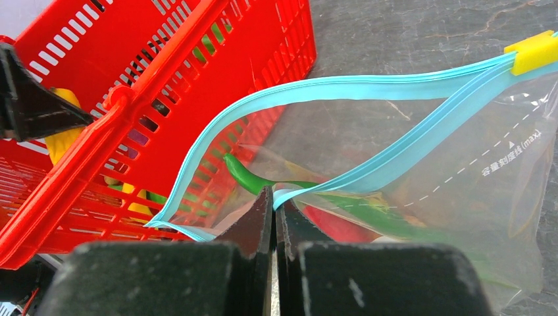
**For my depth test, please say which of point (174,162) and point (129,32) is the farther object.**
Point (129,32)

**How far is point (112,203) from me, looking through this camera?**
About 27.0 cm

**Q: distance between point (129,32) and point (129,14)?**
About 2.7 cm

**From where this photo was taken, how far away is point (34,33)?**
About 38.5 cm

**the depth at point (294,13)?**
About 36.9 cm

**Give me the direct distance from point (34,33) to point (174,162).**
About 29.5 cm

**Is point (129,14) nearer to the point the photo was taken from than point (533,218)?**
No

